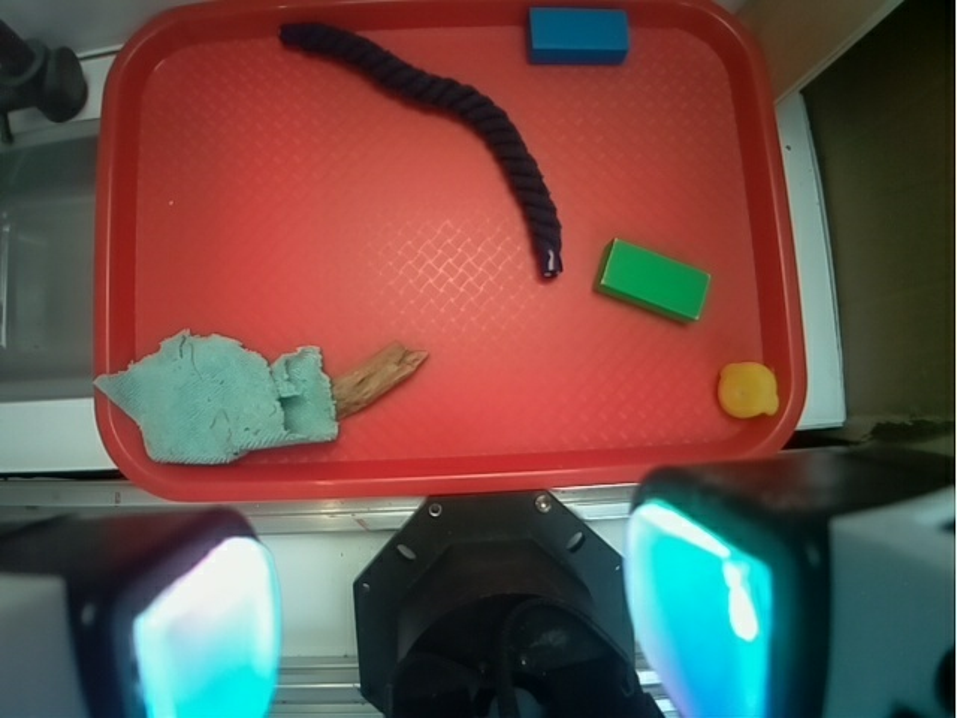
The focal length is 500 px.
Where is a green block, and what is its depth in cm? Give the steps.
Pixel: (654, 278)
Opposite edges: (602, 263), (704, 300)
Size in the image = √((704 - 602)² + (300 - 263)²) = 109 px
Actual size ≈ 6.8 cm
Depth = focal length × actual size / size in the image = 500 × 6.8 / 109 = 31.2 cm
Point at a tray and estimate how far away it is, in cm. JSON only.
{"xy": [301, 196], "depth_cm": 30.9}
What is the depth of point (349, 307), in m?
0.305
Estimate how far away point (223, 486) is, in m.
0.279
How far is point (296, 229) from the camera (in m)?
0.307
